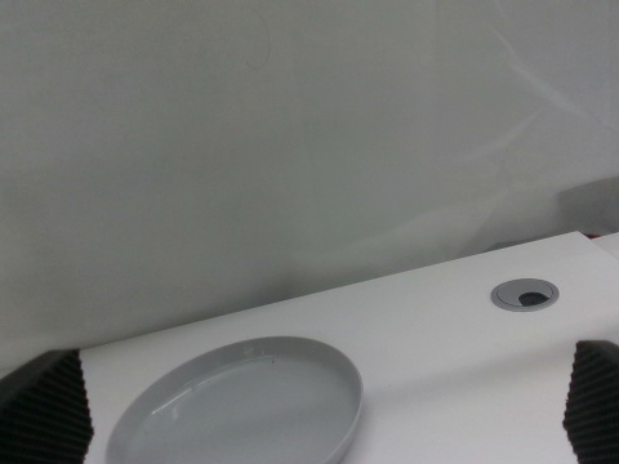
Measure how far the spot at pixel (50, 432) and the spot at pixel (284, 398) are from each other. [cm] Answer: 36.0 cm
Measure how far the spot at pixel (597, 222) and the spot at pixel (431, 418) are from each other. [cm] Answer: 40.2 cm
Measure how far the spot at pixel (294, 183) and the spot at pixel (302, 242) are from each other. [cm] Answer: 6.6 cm
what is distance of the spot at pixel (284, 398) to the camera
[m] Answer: 0.451 m
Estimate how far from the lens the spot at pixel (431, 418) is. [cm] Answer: 39.7 cm
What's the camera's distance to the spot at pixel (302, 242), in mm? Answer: 620 mm
